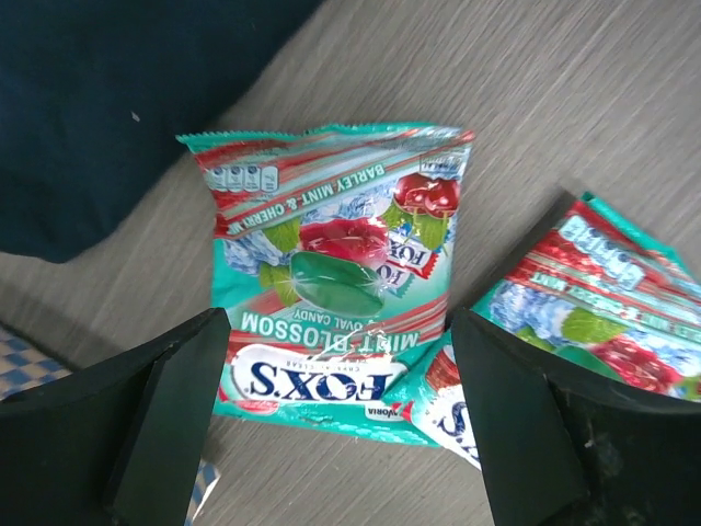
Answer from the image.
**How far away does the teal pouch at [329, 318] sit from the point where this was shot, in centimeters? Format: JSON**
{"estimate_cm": 21.8}

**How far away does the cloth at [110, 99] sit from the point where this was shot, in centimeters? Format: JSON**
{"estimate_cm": 20.0}

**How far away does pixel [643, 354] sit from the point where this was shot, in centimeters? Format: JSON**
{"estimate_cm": 19.6}

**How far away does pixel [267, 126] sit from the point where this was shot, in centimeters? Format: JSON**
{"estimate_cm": 22.2}

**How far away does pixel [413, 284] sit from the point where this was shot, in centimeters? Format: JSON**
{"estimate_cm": 21.1}

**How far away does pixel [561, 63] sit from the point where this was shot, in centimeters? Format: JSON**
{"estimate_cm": 20.1}

